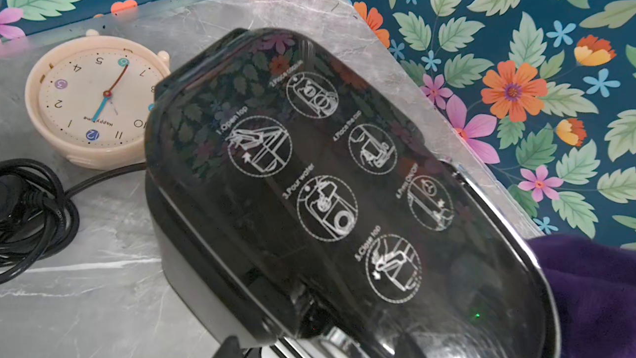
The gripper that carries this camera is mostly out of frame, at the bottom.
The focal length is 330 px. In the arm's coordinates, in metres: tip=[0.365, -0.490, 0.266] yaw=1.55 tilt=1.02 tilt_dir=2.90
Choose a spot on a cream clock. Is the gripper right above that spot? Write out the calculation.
Cream clock: at (96, 102)
Spot straight below the gripper: (308, 351)
Error right in the picture ~ -0.158 m
Error up in the picture ~ 0.203 m
Picture right, in the arm's axes = (cos(yaw), sin(yaw)) = (cos(1.55), sin(1.55)) = (0.021, 1.000)
Picture up, in the arm's axes = (-sin(yaw), cos(yaw)) = (-1.000, 0.021)
Move = error right * picture right + error up * picture up = -0.158 * (0.021, 1.000) + 0.203 * (-1.000, 0.021) = (-0.206, -0.154) m
Goal = tip + move = (0.365, -0.490) + (-0.206, -0.154) = (0.159, -0.644) m
Distance to move = sqrt((-0.206)**2 + (-0.154)**2) = 0.257 m
Lined up (within 0.02 m)? 0.257 >= 0.02, so no
